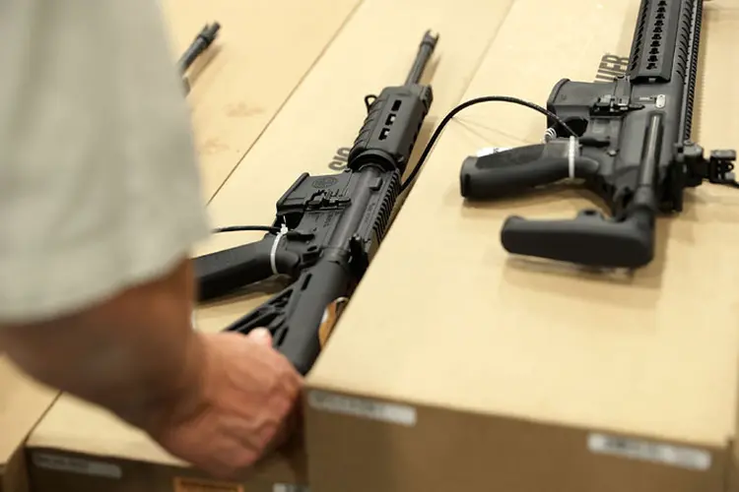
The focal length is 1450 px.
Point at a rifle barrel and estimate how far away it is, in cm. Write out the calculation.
Position in the image: (422, 58)
Endpoints: (409, 85), (433, 33)
Size in the image = sqrt((433 - 409)**2 + (85 - 33)**2) = 57 px
True size ~ 10.7 cm
Depth = focal length * true size / size in the image = 1450 * 10.7 / 57 = 272.2 cm
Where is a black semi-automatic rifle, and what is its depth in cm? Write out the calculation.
Position in the image: (325, 227)
Endpoints: (248, 331), (435, 35)
Size in the image = sqrt((435 - 248)**2 + (331 - 35)**2) = 350 px
True size ~ 54.0 cm
Depth = focal length * true size / size in the image = 1450 * 54.0 / 350 = 223.7 cm
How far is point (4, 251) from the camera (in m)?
1.427
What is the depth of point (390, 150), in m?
2.405
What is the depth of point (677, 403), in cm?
174.9
